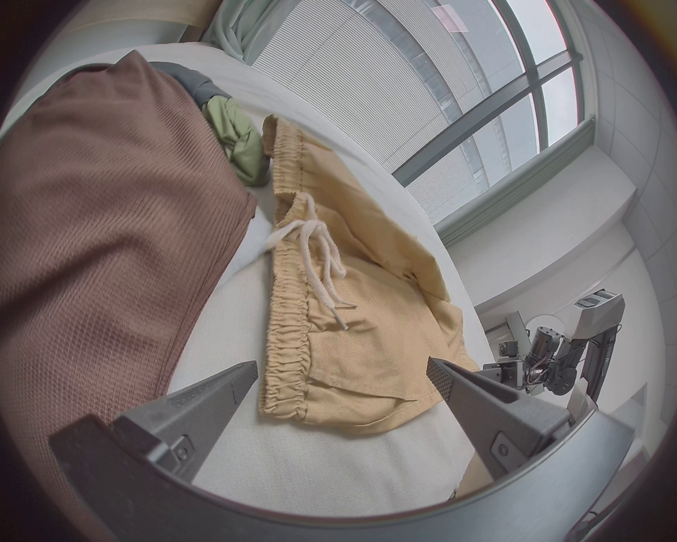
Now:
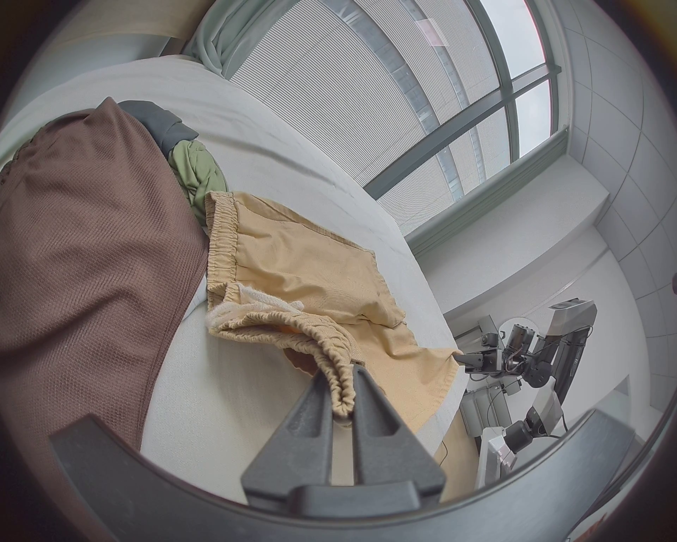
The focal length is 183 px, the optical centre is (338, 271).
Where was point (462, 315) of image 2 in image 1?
[490, 309]
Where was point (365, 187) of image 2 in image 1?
[392, 174]
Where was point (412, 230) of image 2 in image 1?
[438, 221]
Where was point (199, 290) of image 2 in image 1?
[241, 248]
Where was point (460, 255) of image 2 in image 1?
[487, 248]
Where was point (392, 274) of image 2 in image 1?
hidden
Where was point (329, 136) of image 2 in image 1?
[352, 125]
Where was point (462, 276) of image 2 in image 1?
[489, 270]
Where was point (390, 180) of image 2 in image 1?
[415, 170]
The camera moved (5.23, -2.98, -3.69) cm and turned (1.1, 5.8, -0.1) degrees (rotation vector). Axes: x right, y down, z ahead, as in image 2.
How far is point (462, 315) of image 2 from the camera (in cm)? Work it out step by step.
Match in image 1: (490, 309)
Lens distortion: too large to triangulate
Depth ≈ 214.2 cm
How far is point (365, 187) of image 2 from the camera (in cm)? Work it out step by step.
Match in image 1: (392, 174)
Lens distortion: too large to triangulate
Depth ≈ 148.2 cm
